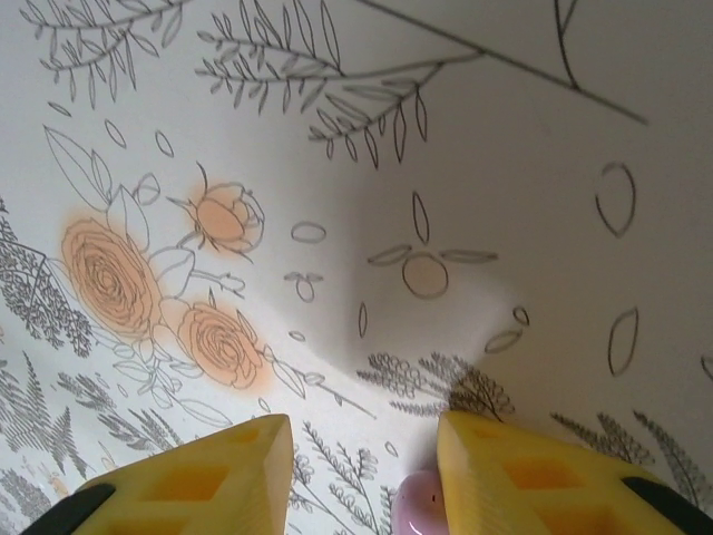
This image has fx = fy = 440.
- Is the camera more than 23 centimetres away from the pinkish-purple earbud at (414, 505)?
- no
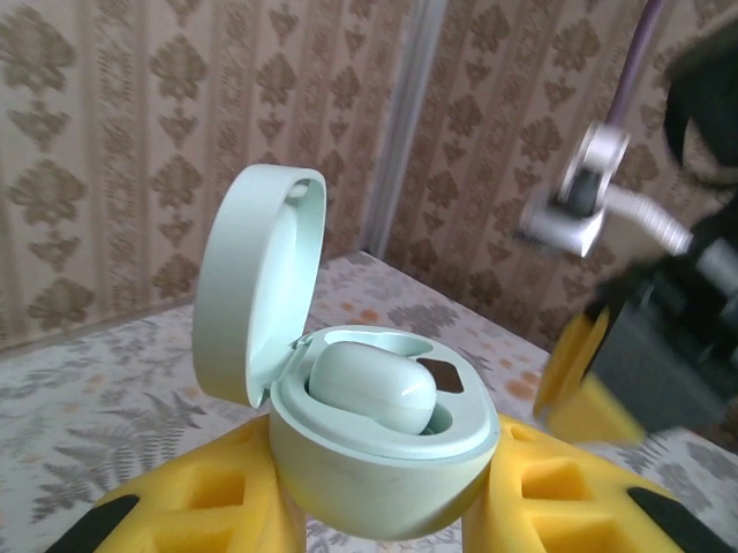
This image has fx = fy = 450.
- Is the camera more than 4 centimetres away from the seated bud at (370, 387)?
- yes
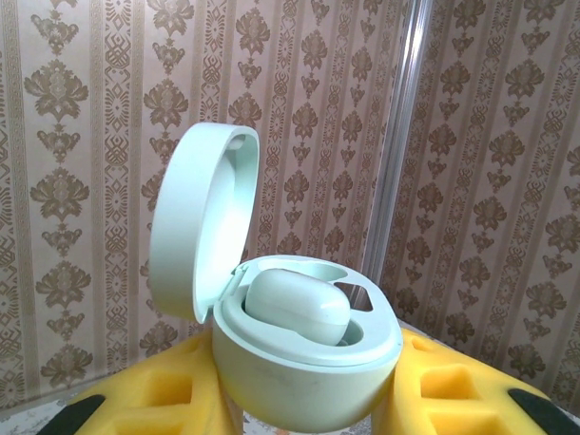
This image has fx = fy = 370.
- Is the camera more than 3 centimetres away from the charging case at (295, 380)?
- yes
